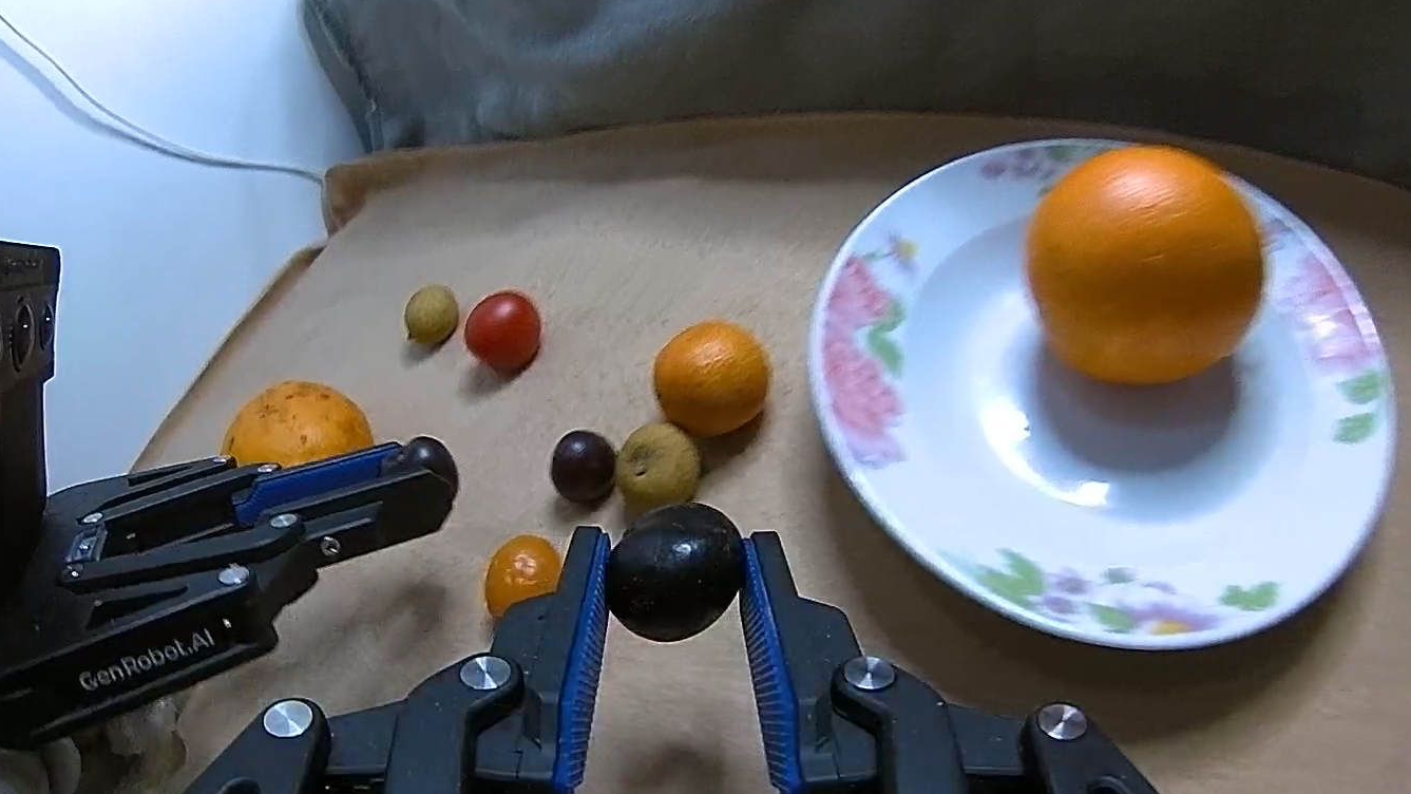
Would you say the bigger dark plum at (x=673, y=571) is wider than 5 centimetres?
no
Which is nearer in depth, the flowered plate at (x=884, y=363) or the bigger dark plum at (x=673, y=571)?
For the flowered plate at (x=884, y=363) versus the bigger dark plum at (x=673, y=571), closer to the camera is the bigger dark plum.
